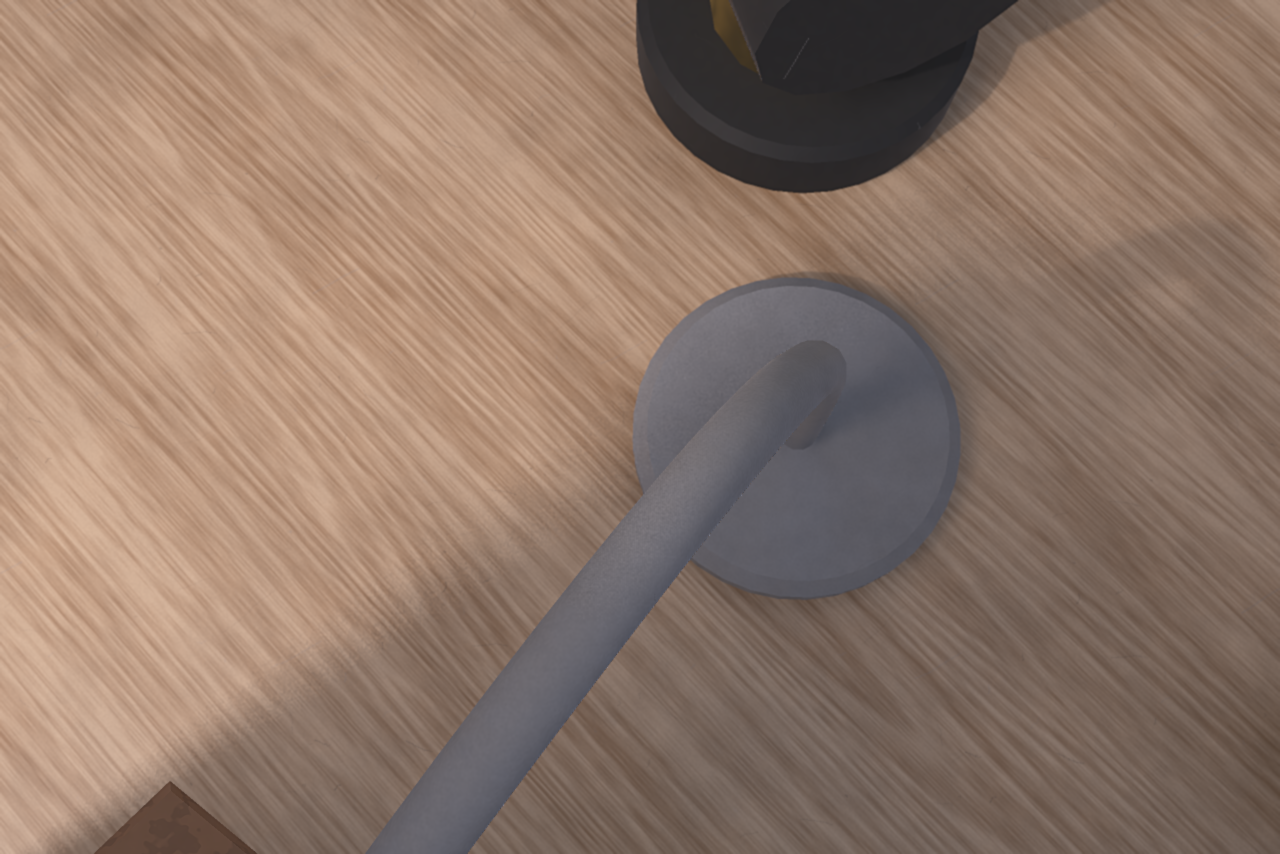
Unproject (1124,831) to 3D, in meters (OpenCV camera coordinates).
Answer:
(0.162, 0.135, 0.450)

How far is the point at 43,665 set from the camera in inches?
18.11

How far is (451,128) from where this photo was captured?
0.506m

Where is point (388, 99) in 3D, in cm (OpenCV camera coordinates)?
(-9.5, -12.4, 50.9)

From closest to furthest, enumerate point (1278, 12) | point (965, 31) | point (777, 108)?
point (965, 31) < point (777, 108) < point (1278, 12)

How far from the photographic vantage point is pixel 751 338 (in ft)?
1.540

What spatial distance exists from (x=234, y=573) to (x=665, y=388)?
0.163 m

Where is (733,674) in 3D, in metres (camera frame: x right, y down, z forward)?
(0.032, 0.085, 0.461)

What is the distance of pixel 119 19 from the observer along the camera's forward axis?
516mm

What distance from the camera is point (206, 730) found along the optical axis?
17.93 inches

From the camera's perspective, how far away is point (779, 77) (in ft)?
1.355

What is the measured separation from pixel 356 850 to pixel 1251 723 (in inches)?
11.99

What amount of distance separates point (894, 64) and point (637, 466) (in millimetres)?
157

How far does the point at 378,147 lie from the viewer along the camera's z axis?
0.504 meters

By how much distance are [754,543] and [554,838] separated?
0.118 m

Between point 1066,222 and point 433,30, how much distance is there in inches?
9.82

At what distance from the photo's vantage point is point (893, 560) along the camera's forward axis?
0.455 metres

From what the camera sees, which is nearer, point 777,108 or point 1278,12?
point 777,108

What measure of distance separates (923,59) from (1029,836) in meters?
0.259

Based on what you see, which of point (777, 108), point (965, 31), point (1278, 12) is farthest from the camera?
point (1278, 12)

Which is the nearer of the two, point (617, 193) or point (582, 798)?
point (582, 798)

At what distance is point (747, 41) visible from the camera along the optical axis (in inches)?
15.94
